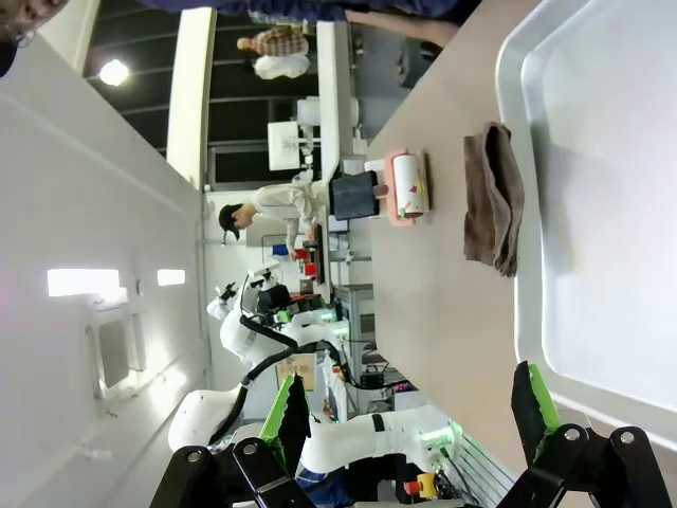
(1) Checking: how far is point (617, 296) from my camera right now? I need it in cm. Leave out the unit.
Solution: 24.6
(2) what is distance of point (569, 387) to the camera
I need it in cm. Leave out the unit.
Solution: 28.4
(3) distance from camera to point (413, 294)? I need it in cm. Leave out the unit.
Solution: 76.7
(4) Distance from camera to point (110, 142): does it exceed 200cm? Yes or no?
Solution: Yes
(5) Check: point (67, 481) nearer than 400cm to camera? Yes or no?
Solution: Yes
